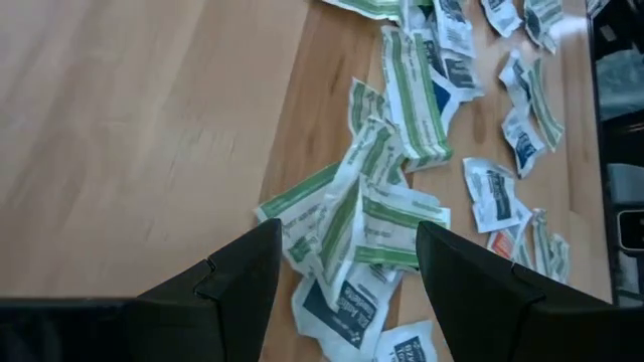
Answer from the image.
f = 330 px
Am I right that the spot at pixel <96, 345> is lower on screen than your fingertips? yes
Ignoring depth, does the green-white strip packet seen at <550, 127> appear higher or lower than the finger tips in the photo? higher
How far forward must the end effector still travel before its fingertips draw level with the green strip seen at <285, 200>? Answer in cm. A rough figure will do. 3
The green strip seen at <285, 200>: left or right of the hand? left
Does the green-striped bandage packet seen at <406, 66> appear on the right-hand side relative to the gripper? yes
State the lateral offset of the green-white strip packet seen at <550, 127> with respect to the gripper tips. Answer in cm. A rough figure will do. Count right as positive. 21
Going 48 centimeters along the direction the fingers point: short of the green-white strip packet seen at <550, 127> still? no
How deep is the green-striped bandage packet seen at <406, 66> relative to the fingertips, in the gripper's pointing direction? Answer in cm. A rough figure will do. 11
